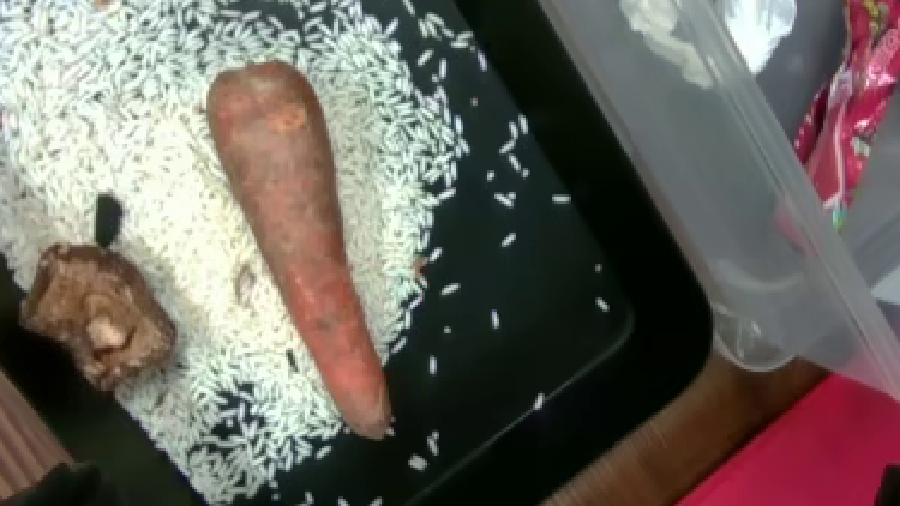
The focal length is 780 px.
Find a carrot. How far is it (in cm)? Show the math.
Position in the image: (265, 109)
Opposite edges: (247, 69), (380, 436)
Size in the image = sqrt((380 - 247)^2 + (436 - 69)^2) = 390 px
Physical size: about 12.4 cm
Depth = focal length * physical size / size in the image = 780 * 12.4 / 390 = 24.8 cm
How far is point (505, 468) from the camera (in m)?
0.276
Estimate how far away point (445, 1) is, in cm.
27.5
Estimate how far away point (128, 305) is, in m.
0.230
